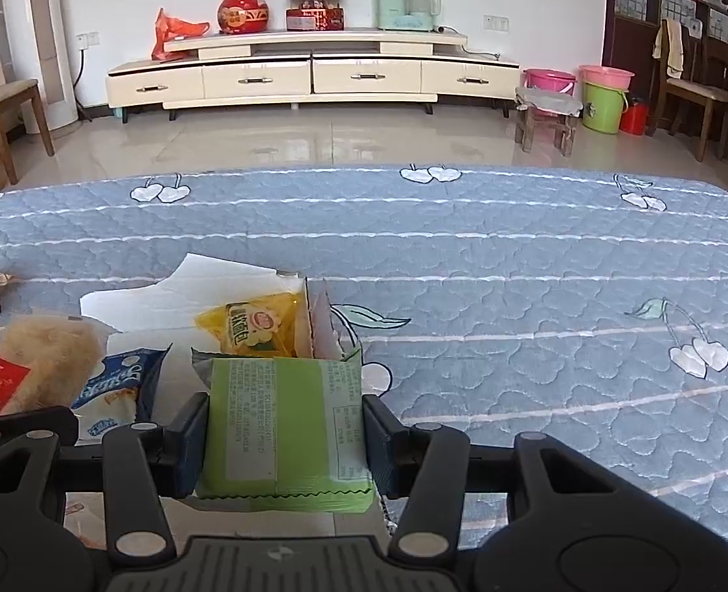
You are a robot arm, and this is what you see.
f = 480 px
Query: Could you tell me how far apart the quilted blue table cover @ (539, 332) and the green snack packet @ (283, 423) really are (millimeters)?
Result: My estimate is 284mm.
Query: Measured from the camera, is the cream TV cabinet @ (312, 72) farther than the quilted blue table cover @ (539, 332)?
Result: Yes.
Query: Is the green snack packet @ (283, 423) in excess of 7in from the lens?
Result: No.
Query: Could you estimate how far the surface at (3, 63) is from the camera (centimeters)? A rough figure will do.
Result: About 196cm.
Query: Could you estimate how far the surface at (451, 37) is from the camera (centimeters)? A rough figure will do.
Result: Estimated at 236cm.
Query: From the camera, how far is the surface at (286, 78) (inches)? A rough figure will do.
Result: Its depth is about 93in.
